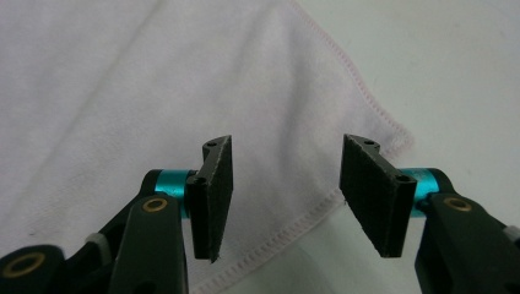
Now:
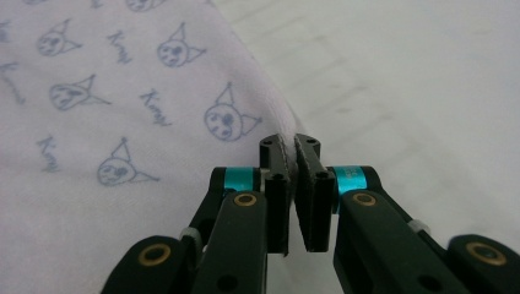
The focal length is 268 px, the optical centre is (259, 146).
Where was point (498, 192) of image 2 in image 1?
out of view
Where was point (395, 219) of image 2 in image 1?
on the gripper
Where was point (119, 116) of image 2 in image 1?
out of view
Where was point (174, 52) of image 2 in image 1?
out of view
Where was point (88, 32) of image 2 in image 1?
out of view
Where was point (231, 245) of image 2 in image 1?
on the gripper
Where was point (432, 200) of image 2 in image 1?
out of view
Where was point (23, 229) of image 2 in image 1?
out of view
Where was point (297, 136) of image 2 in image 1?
moved
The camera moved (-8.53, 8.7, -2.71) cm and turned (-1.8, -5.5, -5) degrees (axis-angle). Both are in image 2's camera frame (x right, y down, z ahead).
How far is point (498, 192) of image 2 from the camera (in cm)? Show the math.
In image 1: out of view, so can't triangulate
Depth ~ 11.0 cm
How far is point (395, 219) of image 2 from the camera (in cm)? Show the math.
In image 1: it moves with the camera, so can't triangulate
Depth ~ 6.1 cm
